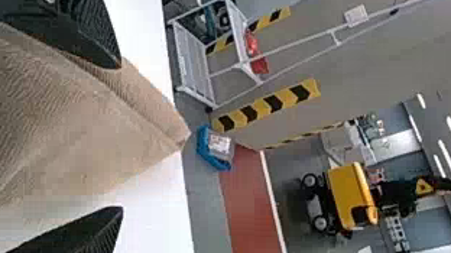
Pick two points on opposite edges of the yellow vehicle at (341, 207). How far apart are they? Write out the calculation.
Real size ≈ 72.0 cm
Opposite edges: (332, 169), (347, 230)
Size in the image = √((347 - 332)² + (230 - 169)²) = 63 px
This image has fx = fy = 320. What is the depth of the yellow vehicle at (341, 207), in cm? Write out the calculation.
Distance = focal length × real size / size in the image = 320 × 72.0 / 63 = 365.7 cm
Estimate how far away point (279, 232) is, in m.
2.858
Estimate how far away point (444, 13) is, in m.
1.708
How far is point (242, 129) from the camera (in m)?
2.341
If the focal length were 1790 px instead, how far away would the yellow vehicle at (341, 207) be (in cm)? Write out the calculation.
Distance = focal length × real size / size in the image = 1790 × 72.0 / 63 = 2045.7 cm
